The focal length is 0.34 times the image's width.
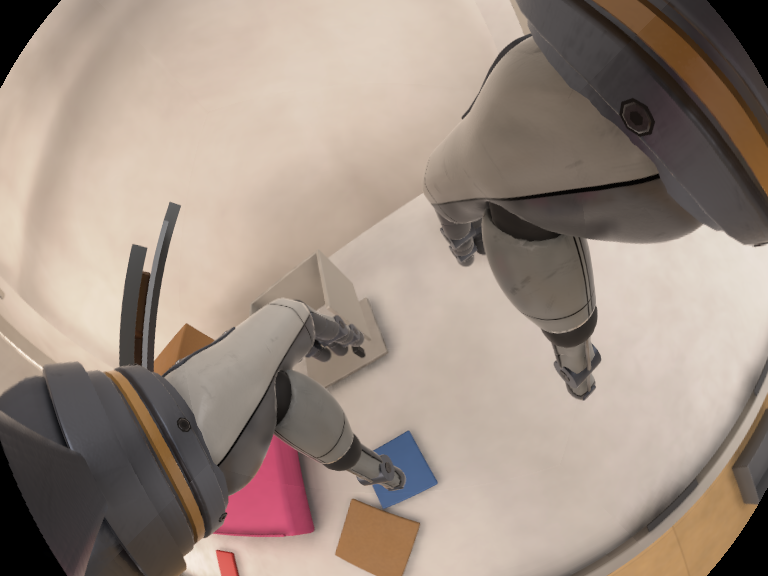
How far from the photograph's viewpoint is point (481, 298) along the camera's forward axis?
13.85 inches

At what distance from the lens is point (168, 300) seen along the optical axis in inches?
30.59

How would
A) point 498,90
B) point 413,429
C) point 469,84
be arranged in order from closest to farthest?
point 498,90 → point 413,429 → point 469,84

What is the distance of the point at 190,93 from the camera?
1.357 ft

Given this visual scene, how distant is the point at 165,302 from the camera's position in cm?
77.6

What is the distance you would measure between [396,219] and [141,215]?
31.80 inches

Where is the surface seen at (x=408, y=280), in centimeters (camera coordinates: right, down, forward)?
(4.2, -1.3, 44.1)

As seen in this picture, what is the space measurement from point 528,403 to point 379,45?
2.773ft

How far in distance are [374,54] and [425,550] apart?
3.251ft

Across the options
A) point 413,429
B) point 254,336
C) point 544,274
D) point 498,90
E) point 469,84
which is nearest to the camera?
point 498,90

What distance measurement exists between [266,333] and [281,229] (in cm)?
76.8

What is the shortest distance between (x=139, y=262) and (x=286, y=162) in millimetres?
514

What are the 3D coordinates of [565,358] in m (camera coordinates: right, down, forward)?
(0.073, 0.028, 0.084)

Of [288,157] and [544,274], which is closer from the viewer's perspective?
[544,274]

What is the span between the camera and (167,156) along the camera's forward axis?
49.3 centimetres

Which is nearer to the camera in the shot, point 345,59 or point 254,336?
point 254,336

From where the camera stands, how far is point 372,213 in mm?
846

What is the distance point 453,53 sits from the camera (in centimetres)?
54.1

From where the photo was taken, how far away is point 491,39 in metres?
0.514

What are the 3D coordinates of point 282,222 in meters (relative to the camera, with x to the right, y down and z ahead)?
(-0.321, -0.207, 0.766)

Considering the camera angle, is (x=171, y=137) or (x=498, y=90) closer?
(x=498, y=90)

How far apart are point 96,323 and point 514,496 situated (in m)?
1.563

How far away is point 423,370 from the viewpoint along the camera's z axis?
335mm
